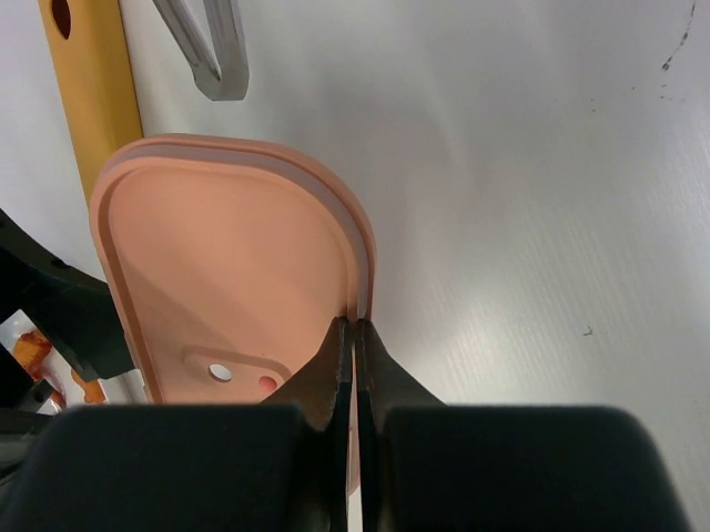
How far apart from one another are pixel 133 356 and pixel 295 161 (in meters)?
0.12

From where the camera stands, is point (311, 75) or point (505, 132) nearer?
point (505, 132)

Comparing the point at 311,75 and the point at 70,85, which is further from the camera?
the point at 70,85

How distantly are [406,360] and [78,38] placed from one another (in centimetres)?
29.2

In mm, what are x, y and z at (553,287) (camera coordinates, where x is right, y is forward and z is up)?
(97, 216, -8)

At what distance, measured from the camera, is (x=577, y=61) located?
7.18 inches

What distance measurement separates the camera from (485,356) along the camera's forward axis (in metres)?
0.24

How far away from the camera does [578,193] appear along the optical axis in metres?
0.20

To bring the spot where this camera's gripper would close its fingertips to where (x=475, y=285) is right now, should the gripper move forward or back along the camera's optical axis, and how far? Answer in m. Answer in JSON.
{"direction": "forward", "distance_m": 0.085}

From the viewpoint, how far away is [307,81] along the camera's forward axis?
240 mm

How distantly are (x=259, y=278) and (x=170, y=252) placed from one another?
0.03 m

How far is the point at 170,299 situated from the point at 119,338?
79mm

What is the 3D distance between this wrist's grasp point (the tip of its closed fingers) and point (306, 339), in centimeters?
2.1

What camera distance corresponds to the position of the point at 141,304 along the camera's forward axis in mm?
168

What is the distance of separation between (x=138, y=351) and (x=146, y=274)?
40 mm

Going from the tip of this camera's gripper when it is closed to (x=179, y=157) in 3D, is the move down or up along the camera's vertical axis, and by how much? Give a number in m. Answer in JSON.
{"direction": "up", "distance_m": 0.053}

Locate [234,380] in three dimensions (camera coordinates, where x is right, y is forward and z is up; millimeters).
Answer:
(-51, 178, -45)

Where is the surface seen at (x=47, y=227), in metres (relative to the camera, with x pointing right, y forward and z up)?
(-0.294, 0.405, 0.041)

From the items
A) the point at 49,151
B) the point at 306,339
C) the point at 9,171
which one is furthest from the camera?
the point at 9,171

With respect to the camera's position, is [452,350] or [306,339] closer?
[306,339]

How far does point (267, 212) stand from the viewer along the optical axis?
0.14 metres

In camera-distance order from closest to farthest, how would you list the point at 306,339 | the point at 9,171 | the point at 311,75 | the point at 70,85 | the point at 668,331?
1. the point at 306,339
2. the point at 668,331
3. the point at 311,75
4. the point at 70,85
5. the point at 9,171

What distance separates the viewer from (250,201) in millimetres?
135

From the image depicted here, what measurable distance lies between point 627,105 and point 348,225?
0.448ft

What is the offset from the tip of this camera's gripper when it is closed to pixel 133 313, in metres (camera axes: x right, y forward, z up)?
(-0.087, 0.021, 0.003)

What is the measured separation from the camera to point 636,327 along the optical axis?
8.06 inches

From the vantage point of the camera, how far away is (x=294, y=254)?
142 millimetres
